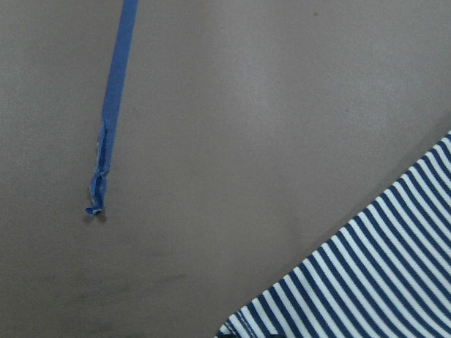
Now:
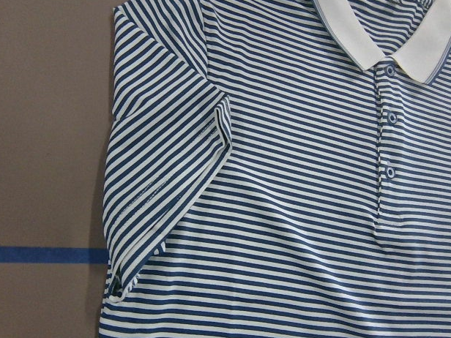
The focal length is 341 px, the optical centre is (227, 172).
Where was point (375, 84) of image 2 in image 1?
out of view
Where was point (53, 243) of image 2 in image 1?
out of view
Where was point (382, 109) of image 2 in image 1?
out of view
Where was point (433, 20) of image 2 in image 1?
out of view
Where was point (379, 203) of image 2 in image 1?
out of view
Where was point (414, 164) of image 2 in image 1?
out of view
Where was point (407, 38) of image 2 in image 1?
out of view
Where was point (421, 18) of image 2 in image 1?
out of view
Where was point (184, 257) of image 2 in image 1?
out of view
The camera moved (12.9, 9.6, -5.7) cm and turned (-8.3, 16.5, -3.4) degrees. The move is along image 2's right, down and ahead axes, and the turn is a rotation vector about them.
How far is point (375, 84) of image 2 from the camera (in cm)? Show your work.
Match in image 1: out of view, so can't triangulate
Depth ~ 32.2 cm
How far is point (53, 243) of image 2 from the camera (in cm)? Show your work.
Match in image 1: out of view, so can't triangulate
Depth ~ 22.1 cm
